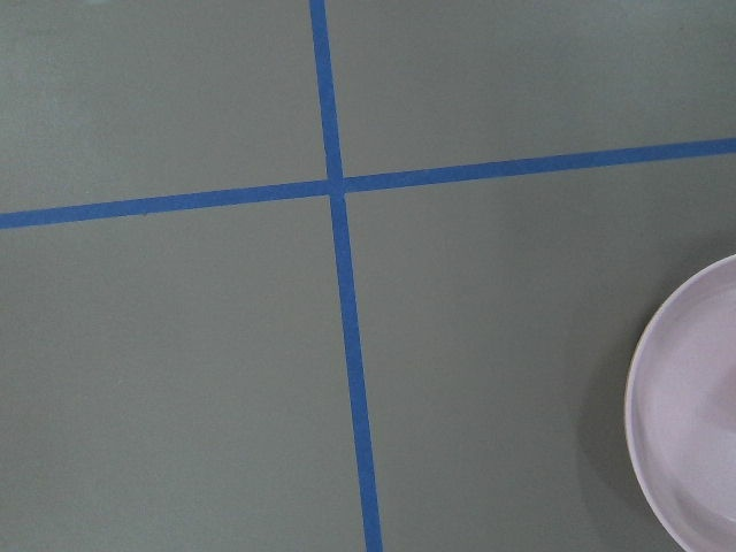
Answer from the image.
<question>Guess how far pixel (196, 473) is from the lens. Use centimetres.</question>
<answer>33.0 centimetres</answer>
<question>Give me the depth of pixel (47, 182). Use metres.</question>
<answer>0.341 metres</answer>
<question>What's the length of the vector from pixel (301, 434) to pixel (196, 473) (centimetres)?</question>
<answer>7.0 centimetres</answer>
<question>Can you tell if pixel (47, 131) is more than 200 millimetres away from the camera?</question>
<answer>yes</answer>
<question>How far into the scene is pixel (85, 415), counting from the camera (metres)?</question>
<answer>0.332 metres</answer>
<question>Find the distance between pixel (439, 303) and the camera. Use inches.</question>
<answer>13.3 inches</answer>
